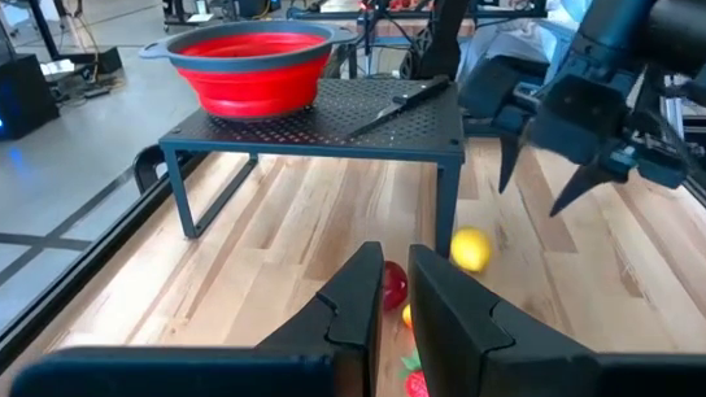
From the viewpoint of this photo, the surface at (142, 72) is 3952mm away.
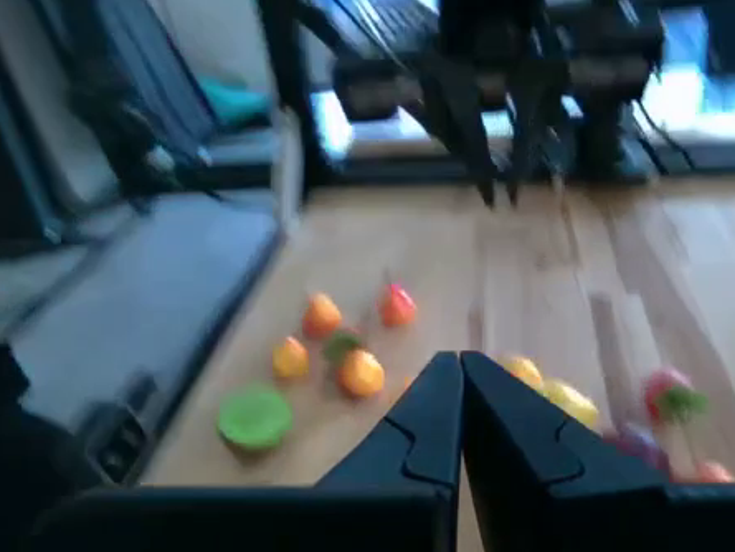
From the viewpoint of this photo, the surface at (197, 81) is 3354mm away.
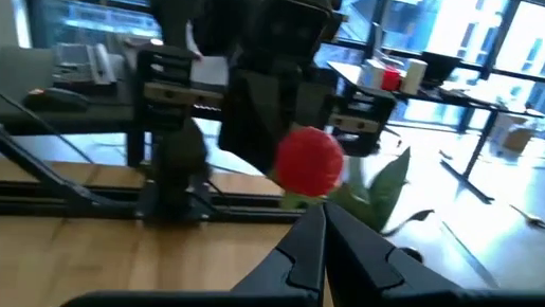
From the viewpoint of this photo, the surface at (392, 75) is 2215mm away.
